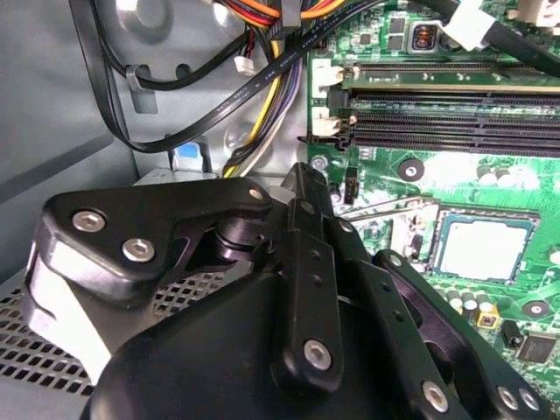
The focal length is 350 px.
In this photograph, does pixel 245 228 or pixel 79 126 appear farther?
pixel 79 126

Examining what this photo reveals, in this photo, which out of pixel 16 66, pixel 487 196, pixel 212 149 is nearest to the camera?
pixel 16 66

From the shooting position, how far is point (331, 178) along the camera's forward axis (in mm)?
176

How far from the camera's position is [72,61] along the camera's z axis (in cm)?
15.9

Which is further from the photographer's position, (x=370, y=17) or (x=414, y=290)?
(x=370, y=17)

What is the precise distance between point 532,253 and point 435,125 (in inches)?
3.35

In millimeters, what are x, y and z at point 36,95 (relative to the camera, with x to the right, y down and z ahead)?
(-101, -47, 143)

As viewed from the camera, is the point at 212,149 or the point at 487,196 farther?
the point at 212,149

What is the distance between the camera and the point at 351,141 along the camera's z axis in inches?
6.14

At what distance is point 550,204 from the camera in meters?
0.15

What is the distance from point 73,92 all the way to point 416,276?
0.555ft

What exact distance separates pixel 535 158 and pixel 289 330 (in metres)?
0.14

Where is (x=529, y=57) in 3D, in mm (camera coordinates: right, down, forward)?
(80, -48, 109)

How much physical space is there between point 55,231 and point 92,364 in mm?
27

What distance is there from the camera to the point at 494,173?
0.15 meters

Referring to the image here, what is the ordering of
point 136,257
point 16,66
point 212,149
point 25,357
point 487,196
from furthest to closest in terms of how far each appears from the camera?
point 212,149 → point 487,196 → point 16,66 → point 25,357 → point 136,257

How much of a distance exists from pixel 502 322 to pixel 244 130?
180mm

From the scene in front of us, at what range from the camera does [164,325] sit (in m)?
0.06

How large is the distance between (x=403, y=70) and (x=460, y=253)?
0.310 feet

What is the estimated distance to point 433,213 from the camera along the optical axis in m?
0.17

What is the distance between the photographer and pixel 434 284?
193mm

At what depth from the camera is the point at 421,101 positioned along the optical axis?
14.3 centimetres

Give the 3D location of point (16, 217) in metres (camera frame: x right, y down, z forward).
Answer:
(-0.108, 0.004, 0.141)
